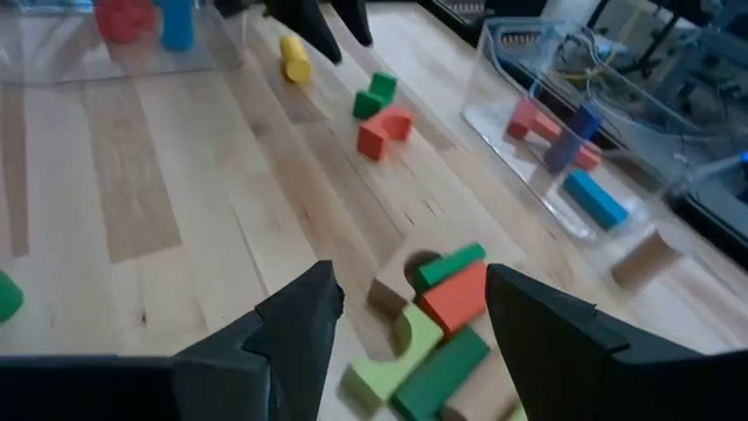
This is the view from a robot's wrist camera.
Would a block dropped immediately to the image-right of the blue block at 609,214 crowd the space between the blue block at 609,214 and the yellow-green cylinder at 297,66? no
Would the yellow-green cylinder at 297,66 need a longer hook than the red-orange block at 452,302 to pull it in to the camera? yes
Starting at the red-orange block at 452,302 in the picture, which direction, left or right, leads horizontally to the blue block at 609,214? right
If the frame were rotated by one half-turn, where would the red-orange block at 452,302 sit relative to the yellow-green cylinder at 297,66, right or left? left
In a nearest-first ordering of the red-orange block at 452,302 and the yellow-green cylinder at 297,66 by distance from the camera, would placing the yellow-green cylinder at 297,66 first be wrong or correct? wrong
